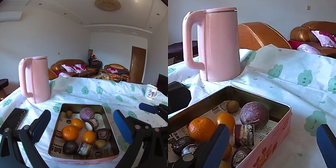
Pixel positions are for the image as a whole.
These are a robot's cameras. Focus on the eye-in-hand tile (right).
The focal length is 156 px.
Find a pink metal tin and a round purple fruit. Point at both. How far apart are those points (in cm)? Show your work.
Pink metal tin: at (265, 149), depth: about 19.5 cm
Round purple fruit: at (254, 113), depth: about 24.3 cm
Gap in the image plane: about 4.5 cm
Depth gap = 24.3 - 19.5 = 4.8 cm
Total distance = sqrt(gap in the image plane^2 + depth gap^2) = sqrt(4.5^2 + 4.8^2) = 6.6 cm
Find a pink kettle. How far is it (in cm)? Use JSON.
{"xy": [213, 43], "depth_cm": 40.1}
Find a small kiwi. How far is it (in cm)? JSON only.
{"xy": [233, 106], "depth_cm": 30.0}
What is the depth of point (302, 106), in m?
0.330
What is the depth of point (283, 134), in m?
0.244
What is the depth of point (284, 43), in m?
1.338
